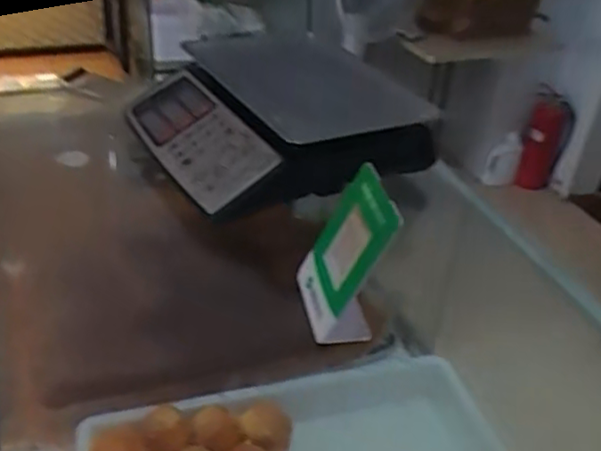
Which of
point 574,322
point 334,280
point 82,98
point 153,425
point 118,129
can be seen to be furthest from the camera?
point 118,129

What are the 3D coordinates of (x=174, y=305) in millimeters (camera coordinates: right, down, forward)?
(-242, 153, 1281)

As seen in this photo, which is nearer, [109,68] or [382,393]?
[382,393]

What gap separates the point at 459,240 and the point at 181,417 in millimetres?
499

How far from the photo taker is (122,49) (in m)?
2.073

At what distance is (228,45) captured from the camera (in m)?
1.011

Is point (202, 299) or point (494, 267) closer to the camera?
point (494, 267)

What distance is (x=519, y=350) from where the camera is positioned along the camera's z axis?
1.258 m

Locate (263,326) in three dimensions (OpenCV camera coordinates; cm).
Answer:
(-6.7, 18.0, 118.9)

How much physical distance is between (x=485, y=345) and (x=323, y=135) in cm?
66.3

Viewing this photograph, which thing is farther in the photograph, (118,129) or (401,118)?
(118,129)

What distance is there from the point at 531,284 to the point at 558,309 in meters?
0.099

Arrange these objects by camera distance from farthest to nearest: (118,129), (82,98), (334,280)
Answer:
(118,129)
(82,98)
(334,280)

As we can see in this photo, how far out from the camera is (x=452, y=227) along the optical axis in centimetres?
103.4

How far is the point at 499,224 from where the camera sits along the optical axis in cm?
97.0

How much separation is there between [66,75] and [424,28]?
3.789 feet

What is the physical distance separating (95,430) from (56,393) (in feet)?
0.325

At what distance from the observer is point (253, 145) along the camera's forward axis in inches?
33.34

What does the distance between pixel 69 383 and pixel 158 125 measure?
39.7 centimetres

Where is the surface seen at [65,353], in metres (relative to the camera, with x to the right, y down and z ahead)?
(-0.356, 0.194, 1.012)

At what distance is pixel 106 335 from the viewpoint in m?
1.226

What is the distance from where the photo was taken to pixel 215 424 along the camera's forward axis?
874mm

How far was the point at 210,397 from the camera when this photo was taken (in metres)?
0.903
